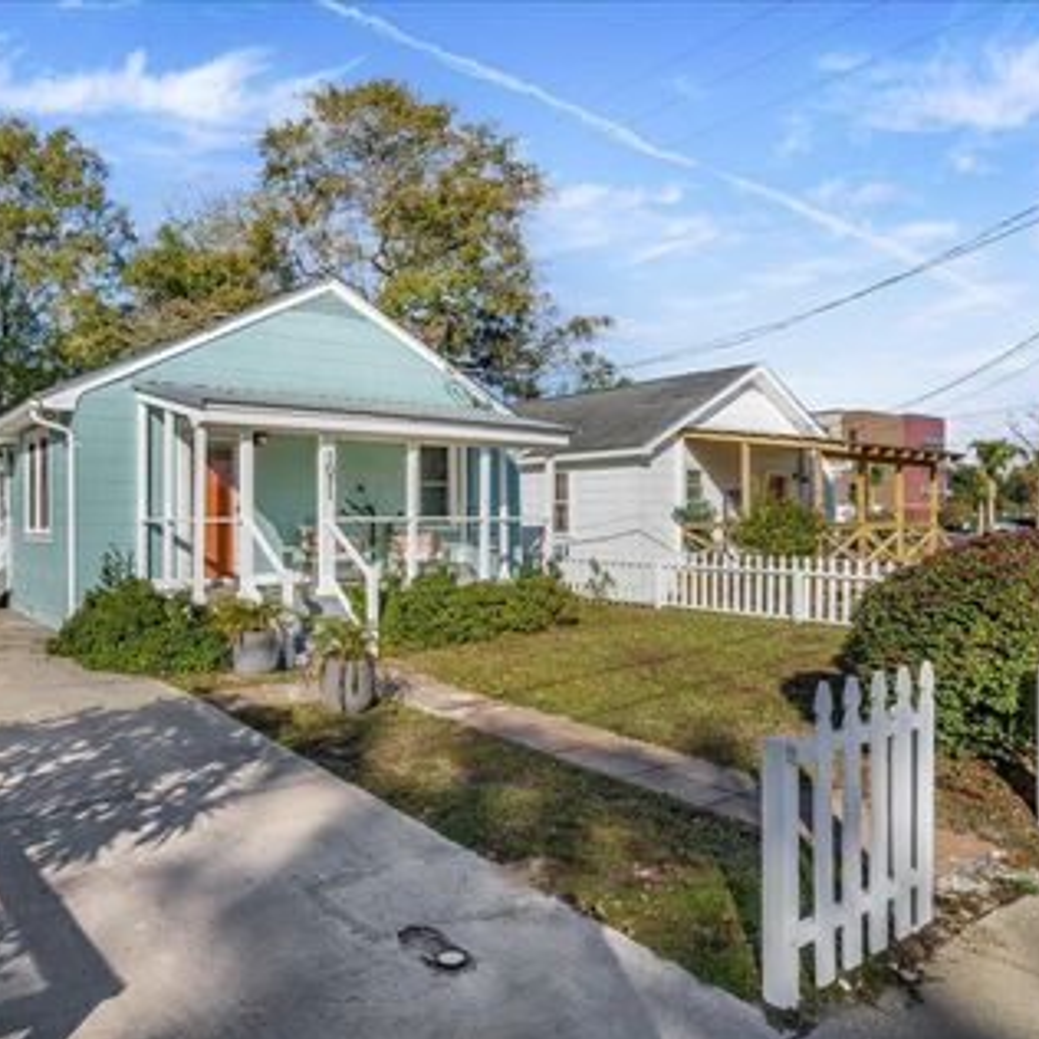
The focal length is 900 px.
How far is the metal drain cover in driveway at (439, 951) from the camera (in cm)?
360.4
